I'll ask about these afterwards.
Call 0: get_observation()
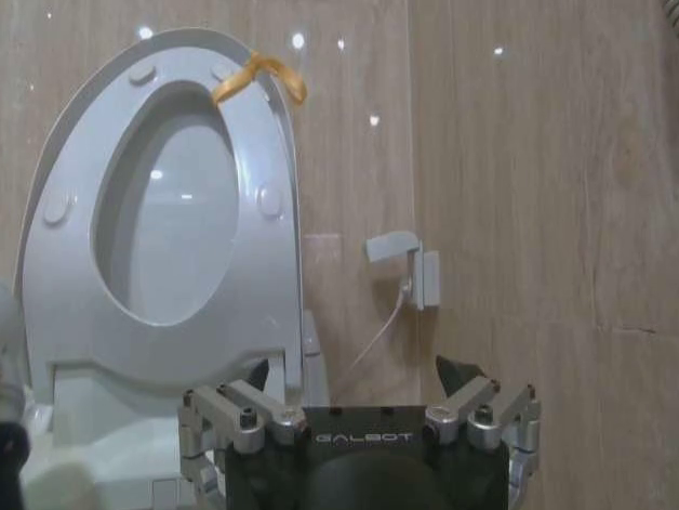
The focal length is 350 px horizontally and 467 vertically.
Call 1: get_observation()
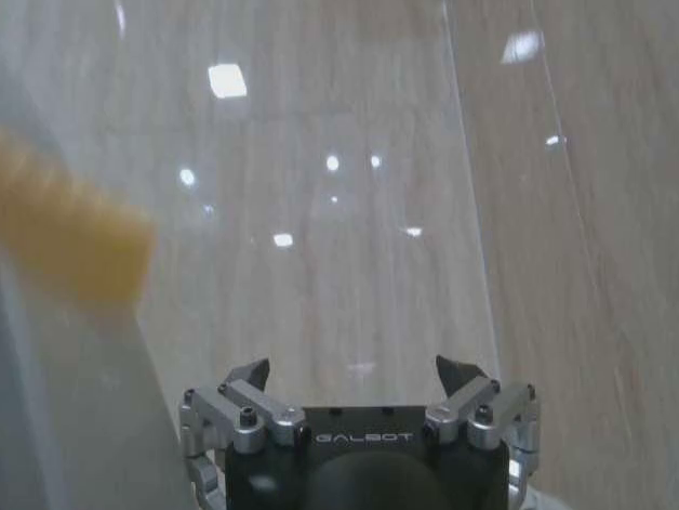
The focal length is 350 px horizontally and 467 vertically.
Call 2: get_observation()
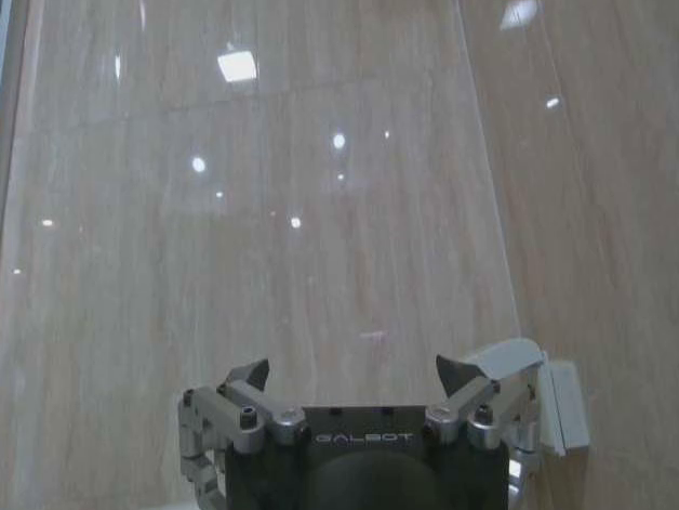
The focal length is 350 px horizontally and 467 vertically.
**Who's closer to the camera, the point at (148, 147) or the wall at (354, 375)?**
wall at (354, 375)

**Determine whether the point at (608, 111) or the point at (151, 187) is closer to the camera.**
point at (608, 111)

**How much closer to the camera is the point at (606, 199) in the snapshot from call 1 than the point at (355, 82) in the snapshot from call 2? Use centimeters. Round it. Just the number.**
48

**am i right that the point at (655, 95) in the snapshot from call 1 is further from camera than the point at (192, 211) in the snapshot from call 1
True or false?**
False.

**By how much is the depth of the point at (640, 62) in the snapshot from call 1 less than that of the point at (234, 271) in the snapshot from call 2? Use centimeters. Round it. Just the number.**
44

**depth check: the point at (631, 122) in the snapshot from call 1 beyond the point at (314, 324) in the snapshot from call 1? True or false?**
False.

